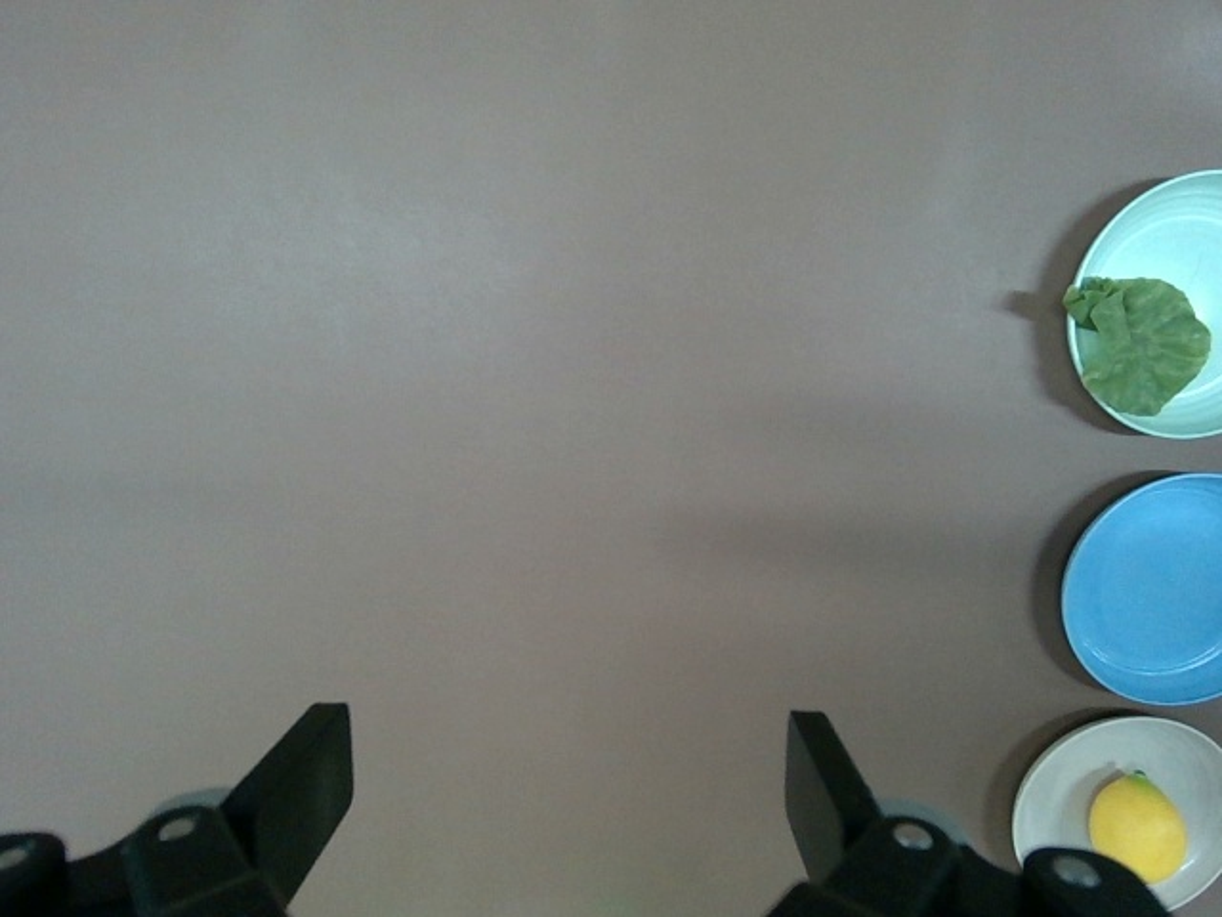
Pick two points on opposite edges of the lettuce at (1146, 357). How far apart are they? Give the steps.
True size ≈ 10.7 cm
Edges: (1127, 280), (1159, 410)
Size in pixels = √((1159 - 1127)² + (410 - 280)²) = 134 px
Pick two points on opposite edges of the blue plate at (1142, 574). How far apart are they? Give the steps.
True size ≈ 18.4 cm
Edges: (1141, 488), (1141, 702)
Size in pixels = 702 - 488 = 214 px
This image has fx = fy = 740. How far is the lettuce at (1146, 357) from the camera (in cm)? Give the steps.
Distance = focal length · true size / size in pixels = 740 · 10.7 / 134 = 59.1 cm
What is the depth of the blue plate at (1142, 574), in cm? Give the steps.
Distance = focal length · true size / size in pixels = 740 · 18.4 / 214 = 63.6 cm
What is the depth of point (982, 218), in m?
0.56
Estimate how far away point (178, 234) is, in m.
0.56
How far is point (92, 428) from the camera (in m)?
0.59
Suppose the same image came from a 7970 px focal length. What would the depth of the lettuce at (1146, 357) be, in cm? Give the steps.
Distance = focal length · true size / size in pixels = 7970 · 10.7 / 134 = 636.4 cm
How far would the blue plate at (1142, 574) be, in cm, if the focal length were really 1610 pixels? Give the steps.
Distance = focal length · true size / size in pixels = 1610 · 18.4 / 214 = 138.4 cm
